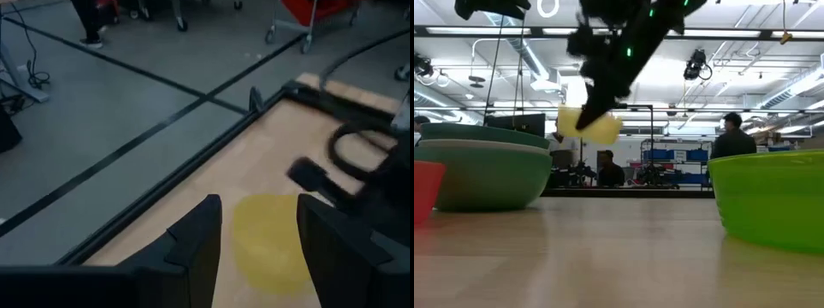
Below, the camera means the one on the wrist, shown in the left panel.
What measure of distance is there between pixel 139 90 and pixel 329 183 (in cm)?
230.7

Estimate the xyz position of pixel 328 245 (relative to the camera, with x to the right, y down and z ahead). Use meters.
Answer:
(0.034, 0.025, 0.076)

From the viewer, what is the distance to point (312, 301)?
0.38 metres

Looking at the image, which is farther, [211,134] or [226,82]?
[226,82]

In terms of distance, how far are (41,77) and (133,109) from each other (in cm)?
100.1

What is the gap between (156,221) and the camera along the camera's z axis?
0.51 m

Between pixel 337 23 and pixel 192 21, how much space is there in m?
1.83

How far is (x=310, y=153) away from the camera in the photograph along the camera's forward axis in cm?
61.5

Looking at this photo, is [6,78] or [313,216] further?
[6,78]

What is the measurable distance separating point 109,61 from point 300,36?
2075 millimetres

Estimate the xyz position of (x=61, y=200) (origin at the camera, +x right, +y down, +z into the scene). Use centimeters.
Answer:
(-72.8, 24.0, 155.2)

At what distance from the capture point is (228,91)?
231.9cm

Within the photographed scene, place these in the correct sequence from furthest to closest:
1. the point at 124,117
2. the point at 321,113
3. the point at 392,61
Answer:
the point at 392,61 → the point at 124,117 → the point at 321,113

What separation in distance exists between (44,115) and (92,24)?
4.945ft

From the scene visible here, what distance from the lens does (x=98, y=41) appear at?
3227 mm

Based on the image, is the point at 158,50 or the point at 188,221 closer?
the point at 188,221

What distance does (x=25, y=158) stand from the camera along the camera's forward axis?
182.6 cm

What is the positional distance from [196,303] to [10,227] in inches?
66.19

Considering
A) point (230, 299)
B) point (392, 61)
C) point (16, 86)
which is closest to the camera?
point (230, 299)

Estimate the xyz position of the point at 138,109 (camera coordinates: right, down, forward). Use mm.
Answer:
(-483, -329, 2184)

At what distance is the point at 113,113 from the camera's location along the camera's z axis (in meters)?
2.16

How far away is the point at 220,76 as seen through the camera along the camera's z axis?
8.303 ft

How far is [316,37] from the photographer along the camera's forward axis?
315.5 cm
